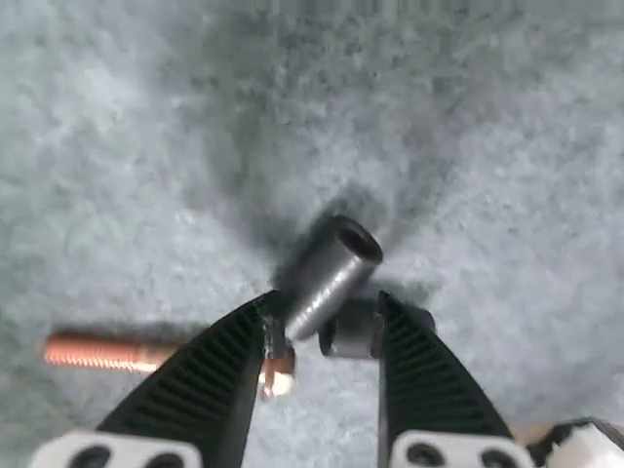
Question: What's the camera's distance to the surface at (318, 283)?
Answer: 11.8 cm

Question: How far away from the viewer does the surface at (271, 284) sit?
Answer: 13.6 cm

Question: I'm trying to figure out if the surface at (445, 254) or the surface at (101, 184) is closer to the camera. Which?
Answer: The surface at (101, 184)

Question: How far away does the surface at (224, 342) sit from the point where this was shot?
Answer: 10.7 cm

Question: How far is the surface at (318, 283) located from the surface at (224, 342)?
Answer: 2.8 cm

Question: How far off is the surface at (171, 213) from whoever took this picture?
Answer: 11.7 cm

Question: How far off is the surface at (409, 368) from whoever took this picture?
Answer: 9.7 cm

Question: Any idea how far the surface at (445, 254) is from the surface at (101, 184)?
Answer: 9.9 cm

